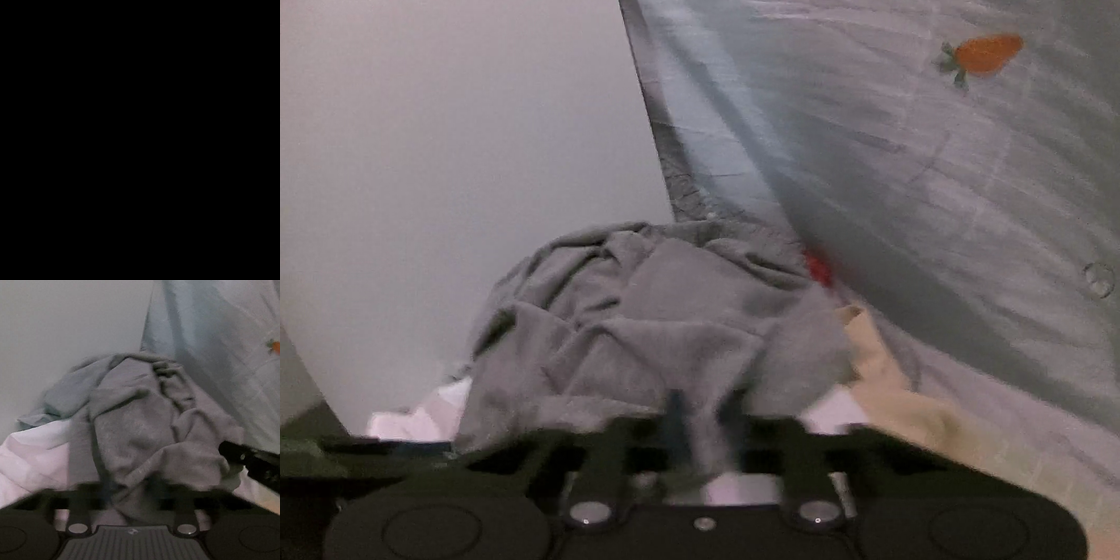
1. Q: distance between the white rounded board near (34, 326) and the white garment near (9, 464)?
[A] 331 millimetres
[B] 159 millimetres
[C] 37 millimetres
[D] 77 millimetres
[B]
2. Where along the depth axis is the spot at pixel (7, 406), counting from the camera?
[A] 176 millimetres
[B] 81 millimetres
[A]
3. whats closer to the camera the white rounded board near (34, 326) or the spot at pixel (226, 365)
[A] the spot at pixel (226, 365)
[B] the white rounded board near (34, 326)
[B]
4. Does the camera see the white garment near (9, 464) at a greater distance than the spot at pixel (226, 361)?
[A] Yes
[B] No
[B]
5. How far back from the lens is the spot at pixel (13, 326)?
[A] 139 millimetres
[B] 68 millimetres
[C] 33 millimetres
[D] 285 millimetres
[A]
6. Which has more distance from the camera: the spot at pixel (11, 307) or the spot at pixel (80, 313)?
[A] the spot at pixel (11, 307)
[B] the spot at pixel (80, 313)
[B]
